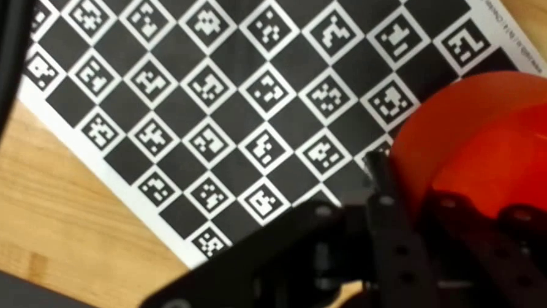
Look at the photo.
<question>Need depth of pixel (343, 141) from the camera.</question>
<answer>Its depth is about 209 mm.</answer>
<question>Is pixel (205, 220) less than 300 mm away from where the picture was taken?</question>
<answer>yes</answer>
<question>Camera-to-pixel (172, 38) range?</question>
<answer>Estimated at 208 mm.</answer>
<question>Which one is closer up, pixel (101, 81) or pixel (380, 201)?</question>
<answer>That would be pixel (380, 201).</answer>
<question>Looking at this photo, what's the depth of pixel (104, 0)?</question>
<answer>It's about 209 mm away.</answer>
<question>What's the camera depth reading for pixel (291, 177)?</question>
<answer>Roughly 221 mm from the viewpoint.</answer>
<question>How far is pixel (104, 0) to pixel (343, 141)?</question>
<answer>126 mm</answer>
